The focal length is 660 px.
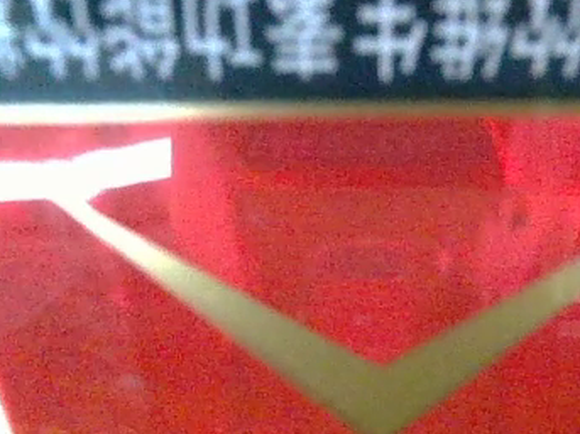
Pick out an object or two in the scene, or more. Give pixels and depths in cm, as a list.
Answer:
- red-labelled bottle (374,269): 4.7 cm

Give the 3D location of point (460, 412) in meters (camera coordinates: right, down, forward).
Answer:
(0.013, 0.015, 0.049)

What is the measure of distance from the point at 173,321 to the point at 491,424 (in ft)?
0.08

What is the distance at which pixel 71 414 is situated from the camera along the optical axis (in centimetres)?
5.3

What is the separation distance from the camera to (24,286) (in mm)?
51

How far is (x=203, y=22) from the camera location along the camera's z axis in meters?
0.04

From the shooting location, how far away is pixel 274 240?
1.85 inches

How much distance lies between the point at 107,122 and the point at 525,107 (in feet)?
0.09

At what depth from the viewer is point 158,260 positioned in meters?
0.05

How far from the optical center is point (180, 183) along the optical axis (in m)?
0.05

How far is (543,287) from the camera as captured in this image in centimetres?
4.7

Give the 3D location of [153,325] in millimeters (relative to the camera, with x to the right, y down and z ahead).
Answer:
(-10, 8, 49)

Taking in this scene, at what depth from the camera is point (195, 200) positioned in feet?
0.15
